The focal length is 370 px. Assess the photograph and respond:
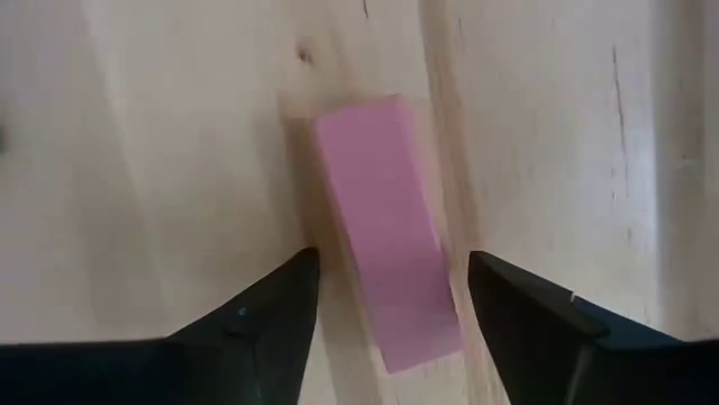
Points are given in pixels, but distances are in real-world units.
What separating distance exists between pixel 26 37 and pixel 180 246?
0.198 feet

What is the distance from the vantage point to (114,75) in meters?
0.090

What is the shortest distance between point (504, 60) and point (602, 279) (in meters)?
0.077

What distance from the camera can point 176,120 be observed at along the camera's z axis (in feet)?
0.308

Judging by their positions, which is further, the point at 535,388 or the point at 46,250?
the point at 46,250

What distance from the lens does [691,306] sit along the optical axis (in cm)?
12.5

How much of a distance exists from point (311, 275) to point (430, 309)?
0.033 meters

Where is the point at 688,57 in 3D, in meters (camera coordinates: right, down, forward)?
(0.095, -0.043, 0.108)

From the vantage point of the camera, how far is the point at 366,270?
94 millimetres

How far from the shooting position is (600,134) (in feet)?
0.358

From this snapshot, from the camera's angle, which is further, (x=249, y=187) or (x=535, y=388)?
(x=249, y=187)

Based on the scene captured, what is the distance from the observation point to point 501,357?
87 mm

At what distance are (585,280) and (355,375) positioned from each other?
3.14 inches

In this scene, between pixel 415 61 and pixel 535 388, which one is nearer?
pixel 535 388

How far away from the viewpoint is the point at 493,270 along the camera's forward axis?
0.091 m

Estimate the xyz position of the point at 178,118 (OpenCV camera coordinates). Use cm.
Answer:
(-4.9, -2.2, 9.4)

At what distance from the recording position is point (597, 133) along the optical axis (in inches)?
4.29

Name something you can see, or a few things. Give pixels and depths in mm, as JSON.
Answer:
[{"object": "pink block", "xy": [388, 270], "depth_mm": 94}]
